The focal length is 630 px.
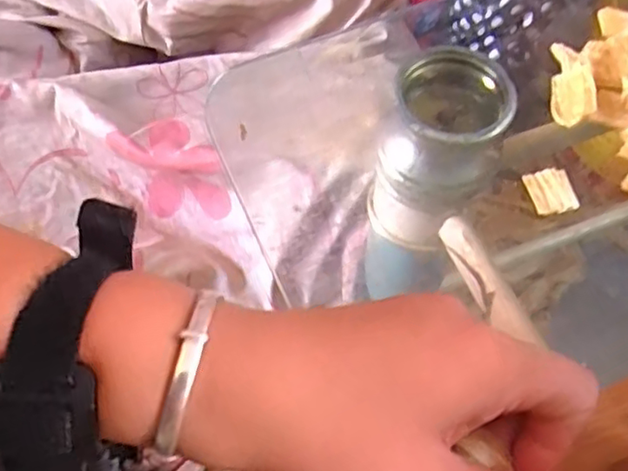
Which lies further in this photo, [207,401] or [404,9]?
[404,9]

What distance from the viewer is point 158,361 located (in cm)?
18.6

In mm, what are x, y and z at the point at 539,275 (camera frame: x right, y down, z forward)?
(278, 50, 778)

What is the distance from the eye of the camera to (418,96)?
1.341ft

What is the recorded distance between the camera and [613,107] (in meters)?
0.354

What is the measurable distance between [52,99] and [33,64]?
5.50 inches

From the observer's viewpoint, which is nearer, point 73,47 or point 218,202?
point 218,202

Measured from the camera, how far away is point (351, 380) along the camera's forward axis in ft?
0.616

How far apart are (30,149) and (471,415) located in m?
0.591

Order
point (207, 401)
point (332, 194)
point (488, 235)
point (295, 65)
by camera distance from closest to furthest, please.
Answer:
point (207, 401) → point (332, 194) → point (295, 65) → point (488, 235)

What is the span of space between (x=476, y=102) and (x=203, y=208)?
32.5cm

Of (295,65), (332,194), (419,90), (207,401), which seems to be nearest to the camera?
(207,401)

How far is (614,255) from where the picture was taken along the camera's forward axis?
0.834m

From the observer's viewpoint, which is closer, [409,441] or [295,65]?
[409,441]

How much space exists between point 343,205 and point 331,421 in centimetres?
37.9

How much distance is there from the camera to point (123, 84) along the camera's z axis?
0.694m

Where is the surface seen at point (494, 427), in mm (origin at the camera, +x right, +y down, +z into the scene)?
(66, 70, 231)

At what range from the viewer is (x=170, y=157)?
600 mm

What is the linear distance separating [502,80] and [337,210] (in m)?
0.218

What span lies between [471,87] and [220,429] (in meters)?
0.290

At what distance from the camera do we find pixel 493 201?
0.794 meters

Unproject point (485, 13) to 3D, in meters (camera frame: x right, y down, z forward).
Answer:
(0.175, -0.226, 0.642)

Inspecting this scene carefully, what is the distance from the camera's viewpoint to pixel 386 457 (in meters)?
0.188
